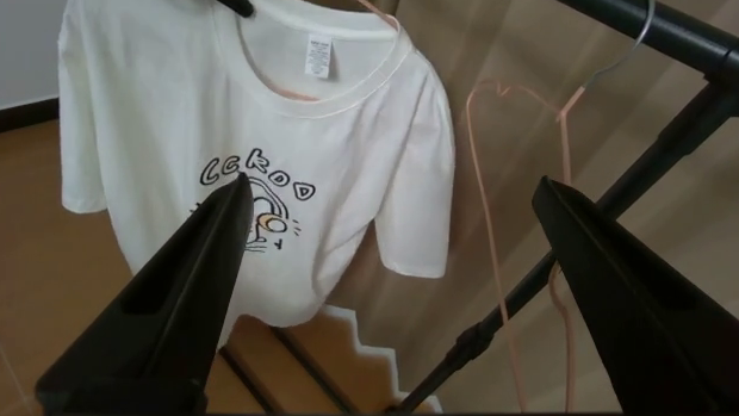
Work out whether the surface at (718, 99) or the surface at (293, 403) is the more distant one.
The surface at (293, 403).
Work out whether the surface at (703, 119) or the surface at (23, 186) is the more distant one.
The surface at (23, 186).
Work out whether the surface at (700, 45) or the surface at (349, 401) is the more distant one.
The surface at (349, 401).
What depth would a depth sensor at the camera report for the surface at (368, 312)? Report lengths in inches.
45.8 inches.
